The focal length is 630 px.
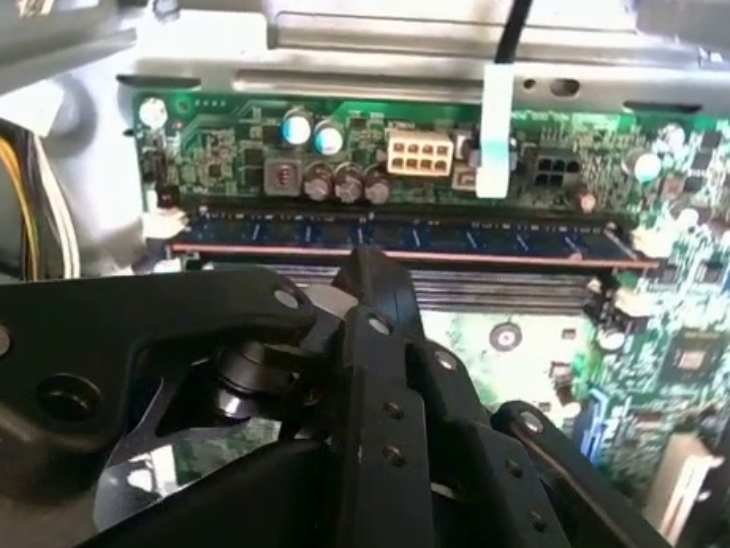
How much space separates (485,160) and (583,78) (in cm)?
5.0

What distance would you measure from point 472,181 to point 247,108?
0.232ft

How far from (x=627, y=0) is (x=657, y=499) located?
19.1cm

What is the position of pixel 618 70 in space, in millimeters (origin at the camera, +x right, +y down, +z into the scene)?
(79, -63, 198)

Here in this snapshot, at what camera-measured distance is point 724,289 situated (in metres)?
0.22

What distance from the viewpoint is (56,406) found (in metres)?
0.07

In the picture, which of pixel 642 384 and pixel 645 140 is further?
pixel 642 384

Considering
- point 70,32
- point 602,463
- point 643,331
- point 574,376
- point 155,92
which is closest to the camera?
point 70,32

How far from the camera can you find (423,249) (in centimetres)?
17.5

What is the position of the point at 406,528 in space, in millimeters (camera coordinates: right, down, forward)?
(5, 29, 70)

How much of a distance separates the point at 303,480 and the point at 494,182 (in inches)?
4.71

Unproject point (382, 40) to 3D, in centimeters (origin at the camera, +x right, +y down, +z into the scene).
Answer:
(0.5, -7.1, 19.4)

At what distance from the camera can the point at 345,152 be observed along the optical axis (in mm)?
193

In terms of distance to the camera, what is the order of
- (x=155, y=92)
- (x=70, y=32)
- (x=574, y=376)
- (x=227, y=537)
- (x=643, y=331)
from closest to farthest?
(x=227, y=537), (x=70, y=32), (x=155, y=92), (x=643, y=331), (x=574, y=376)

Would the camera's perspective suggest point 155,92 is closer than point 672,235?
Yes

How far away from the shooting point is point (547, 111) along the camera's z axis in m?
0.19

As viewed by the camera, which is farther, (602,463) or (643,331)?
(602,463)

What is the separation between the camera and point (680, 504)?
24.9 cm

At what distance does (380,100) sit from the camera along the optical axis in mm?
192

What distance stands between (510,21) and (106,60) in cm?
11.9

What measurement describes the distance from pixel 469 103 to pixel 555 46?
3.2 centimetres

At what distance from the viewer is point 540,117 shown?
0.631 ft

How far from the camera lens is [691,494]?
246 millimetres
